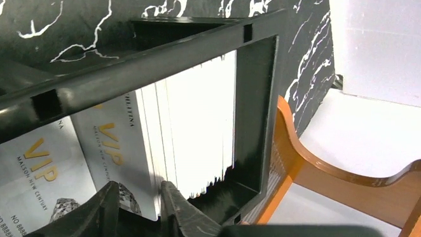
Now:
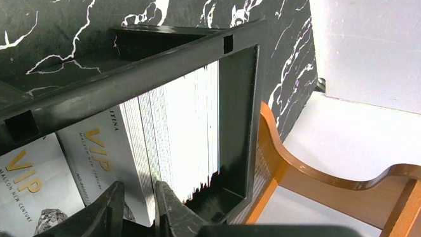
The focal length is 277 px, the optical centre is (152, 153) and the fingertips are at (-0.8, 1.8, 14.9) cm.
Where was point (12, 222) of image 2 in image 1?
[28, 210]
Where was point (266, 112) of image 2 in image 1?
[283, 106]
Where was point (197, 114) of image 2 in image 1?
[213, 106]
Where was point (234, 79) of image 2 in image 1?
[252, 71]
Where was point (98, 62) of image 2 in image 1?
[118, 51]
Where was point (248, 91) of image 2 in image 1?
[265, 83]
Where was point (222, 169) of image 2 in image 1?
[236, 163]
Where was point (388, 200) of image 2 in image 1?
[410, 197]
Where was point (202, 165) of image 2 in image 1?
[216, 159]
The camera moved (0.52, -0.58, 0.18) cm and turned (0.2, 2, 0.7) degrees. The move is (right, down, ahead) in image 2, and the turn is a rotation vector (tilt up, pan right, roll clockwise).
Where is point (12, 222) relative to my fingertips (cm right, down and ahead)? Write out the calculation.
Same point in image 1: (28, 210)
Lens distortion: small
Corrected for the turn = (28, 210) rotated by (-0.2, -2, -0.7) degrees = (17, 214)
Disparity in y = 214 − 222 = -8 px, too small to triangulate
Depth by eye ≈ 14.2 cm
Right of the camera = (x − centre x) × depth ÷ focal length = (12 − 152) × 14.2 ÷ 277 = -7.2 cm
Down from the camera = (y − centre y) × depth ÷ focal length = (222 − 153) × 14.2 ÷ 277 = 3.5 cm
From the fingertips = (right, down, depth) − fingertips = (-7.2, 3.5, 14.2) − (-0.8, 1.8, 14.9) = (-6.4, 1.7, -0.7) cm
Would closing now pinch that exact spot? no
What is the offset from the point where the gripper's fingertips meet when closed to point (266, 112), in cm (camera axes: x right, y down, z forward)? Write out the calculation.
Same point in image 1: (283, 106)
Lens distortion: small
Corrected for the turn = (283, 106) rotated by (-0.2, -2, -0.7) degrees = (271, 106)
Disparity in y = 106 − 112 = -6 px, too small to triangulate
Depth by eye ≈ 25.3 cm
Right of the camera = (x − centre x) × depth ÷ focal length = (266 − 152) × 25.3 ÷ 277 = 10.4 cm
Down from the camera = (y − centre y) × depth ÷ focal length = (112 − 153) × 25.3 ÷ 277 = -3.7 cm
From the fingertips = (right, down, depth) − fingertips = (10.4, -3.7, 25.3) − (-0.8, 1.8, 14.9) = (11.2, -5.5, 10.4) cm
Would closing now pinch that exact spot? no
